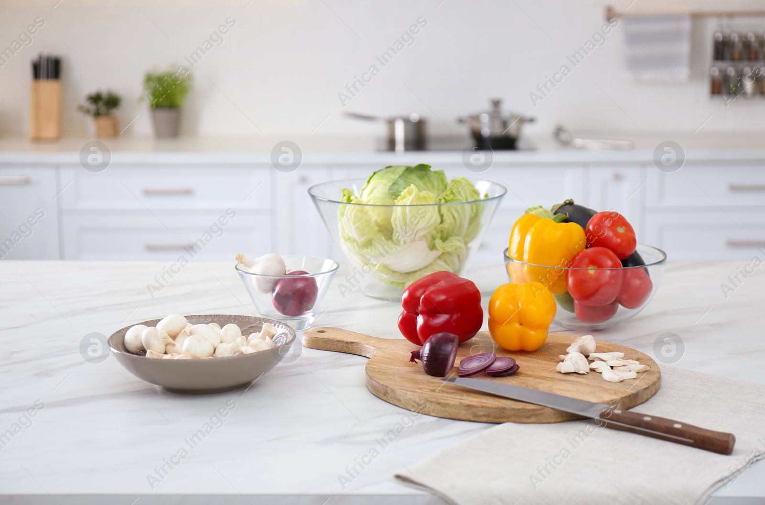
Query: How wide does the yellow bell pepper at (x=544, y=250) measure in m?
Result: 0.10 metres
Query: Hey, which is nearer the camera, the yellow bell pepper at (x=544, y=250) or the kitchen knife?
Result: The kitchen knife
Query: Before I go further, how long is the glass bowl with tomato at (x=596, y=284) in m?
Result: 0.18 metres
Query: How long is the kitchen knife please in m?
Result: 0.29 metres
Query: If you measured the ceramic bowl at (x=205, y=367) with a tape, what would you get along its longest side in m?
Result: 0.18 metres
Query: Which is at a greater distance from the camera, the glass bowl with tomato at (x=596, y=284) or the ceramic bowl at (x=205, y=367)?
Result: The glass bowl with tomato
